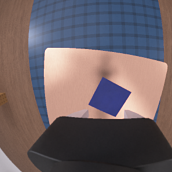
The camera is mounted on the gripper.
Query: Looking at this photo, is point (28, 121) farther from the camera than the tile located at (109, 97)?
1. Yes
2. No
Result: 1
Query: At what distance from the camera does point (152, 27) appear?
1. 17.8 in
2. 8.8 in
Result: 2
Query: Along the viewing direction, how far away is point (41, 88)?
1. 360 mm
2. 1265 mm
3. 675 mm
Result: 1
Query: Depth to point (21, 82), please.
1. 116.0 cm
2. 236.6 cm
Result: 1
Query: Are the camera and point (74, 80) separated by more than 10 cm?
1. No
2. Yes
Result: 2
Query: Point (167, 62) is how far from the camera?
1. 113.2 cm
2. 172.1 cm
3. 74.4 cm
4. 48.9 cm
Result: 3
